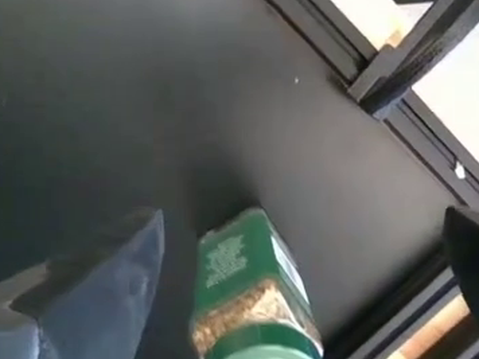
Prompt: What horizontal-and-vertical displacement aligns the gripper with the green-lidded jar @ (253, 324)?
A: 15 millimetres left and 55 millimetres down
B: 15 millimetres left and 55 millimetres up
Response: A: 15 millimetres left and 55 millimetres down

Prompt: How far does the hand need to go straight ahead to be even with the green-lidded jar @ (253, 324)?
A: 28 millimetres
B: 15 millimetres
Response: A: 28 millimetres

